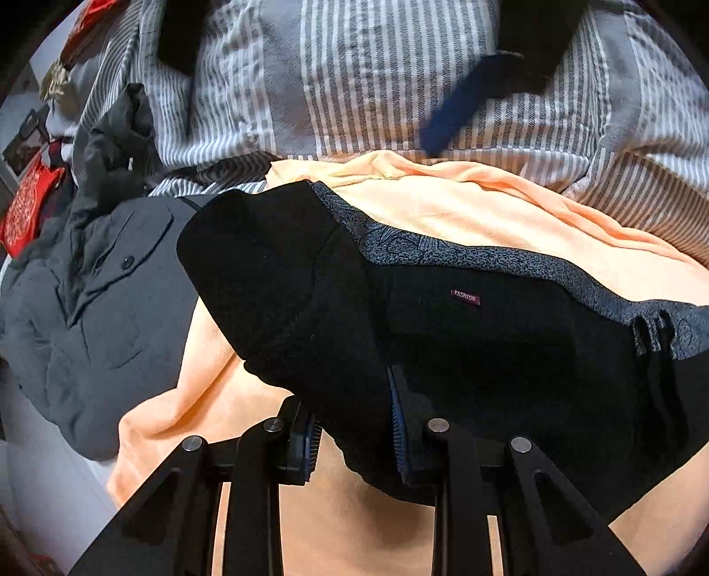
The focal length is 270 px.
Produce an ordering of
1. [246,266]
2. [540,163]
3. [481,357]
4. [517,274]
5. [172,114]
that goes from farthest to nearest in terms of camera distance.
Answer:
1. [172,114]
2. [540,163]
3. [517,274]
4. [481,357]
5. [246,266]

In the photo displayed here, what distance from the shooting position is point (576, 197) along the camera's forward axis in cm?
23.4

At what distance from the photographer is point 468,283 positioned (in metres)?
0.17

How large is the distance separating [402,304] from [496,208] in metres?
0.18

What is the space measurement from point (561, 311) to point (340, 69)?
1.021 feet

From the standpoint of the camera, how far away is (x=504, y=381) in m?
0.13

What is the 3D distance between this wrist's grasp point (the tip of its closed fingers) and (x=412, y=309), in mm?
57

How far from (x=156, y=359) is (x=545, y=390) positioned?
0.29 m

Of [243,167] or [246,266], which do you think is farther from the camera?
[243,167]

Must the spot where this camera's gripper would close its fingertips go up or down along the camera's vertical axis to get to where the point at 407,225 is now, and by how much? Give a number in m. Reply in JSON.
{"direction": "up", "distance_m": 0.105}

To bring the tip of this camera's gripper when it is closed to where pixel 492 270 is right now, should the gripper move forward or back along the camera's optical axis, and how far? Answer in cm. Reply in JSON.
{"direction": "forward", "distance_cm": 4.6}

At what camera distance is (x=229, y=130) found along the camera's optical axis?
11.22 inches

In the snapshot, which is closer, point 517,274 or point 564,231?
point 517,274

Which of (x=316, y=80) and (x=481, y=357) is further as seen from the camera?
(x=316, y=80)

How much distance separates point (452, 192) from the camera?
0.26 m

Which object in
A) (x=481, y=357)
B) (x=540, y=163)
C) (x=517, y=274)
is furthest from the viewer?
(x=540, y=163)

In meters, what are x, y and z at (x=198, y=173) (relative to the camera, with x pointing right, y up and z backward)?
(-0.257, 0.209, -0.355)

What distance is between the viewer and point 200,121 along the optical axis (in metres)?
0.28

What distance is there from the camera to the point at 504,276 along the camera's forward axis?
0.17 metres

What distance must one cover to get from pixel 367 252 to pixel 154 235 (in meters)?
0.30

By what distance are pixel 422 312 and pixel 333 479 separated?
0.391ft

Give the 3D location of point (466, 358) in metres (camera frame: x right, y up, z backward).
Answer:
(0.063, -0.033, -0.143)

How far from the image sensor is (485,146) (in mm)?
240

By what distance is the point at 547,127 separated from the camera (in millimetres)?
193

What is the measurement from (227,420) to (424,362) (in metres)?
0.14

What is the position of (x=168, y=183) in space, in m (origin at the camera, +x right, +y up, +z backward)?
(-0.341, 0.214, -0.377)

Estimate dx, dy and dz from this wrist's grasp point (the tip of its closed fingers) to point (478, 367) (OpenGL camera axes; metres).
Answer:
(0.071, -0.003, -0.010)
